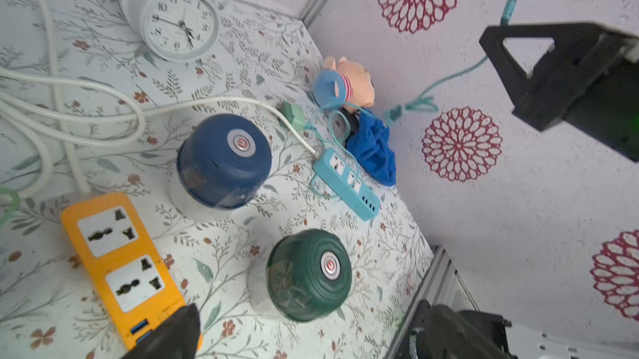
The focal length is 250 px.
1. Is the orange power strip at pixel column 123, row 261 within a radius of 280mm around the gripper fingertips? Return JSON.
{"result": true}
